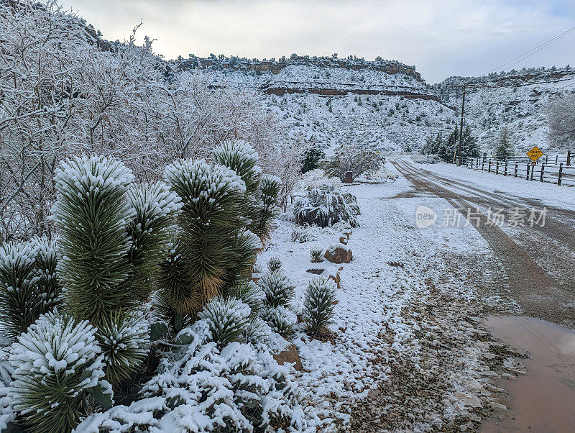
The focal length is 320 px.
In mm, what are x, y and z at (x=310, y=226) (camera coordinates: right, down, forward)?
(634, 272, 8953)

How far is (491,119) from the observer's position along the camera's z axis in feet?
214

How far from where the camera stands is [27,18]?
10.7 feet

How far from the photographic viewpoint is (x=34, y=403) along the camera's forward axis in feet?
4.31

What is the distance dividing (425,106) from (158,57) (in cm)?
8085

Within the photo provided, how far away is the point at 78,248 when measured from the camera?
1471mm

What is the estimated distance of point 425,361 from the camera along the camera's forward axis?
335 cm

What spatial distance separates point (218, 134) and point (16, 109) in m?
3.15

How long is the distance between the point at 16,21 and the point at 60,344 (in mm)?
3514

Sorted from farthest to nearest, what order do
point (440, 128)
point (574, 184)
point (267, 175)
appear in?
1. point (440, 128)
2. point (574, 184)
3. point (267, 175)

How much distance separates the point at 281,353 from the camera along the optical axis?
295cm

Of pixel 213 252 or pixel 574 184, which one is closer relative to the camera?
pixel 213 252

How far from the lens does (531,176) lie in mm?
18688

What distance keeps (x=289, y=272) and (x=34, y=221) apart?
11.3ft

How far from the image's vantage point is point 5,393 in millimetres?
1466

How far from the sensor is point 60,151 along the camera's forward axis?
331 centimetres

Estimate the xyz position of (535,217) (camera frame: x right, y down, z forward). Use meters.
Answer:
(7.58, 0.03, 9.77)

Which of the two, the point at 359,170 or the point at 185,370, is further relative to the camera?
the point at 359,170

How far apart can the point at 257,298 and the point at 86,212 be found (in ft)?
5.29

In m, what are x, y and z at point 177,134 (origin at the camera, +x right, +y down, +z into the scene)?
(-1.64, -1.21, 4.74)

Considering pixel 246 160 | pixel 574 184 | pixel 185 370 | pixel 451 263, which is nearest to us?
pixel 185 370

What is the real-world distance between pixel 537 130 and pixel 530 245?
182 feet

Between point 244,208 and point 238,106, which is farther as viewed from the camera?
point 238,106
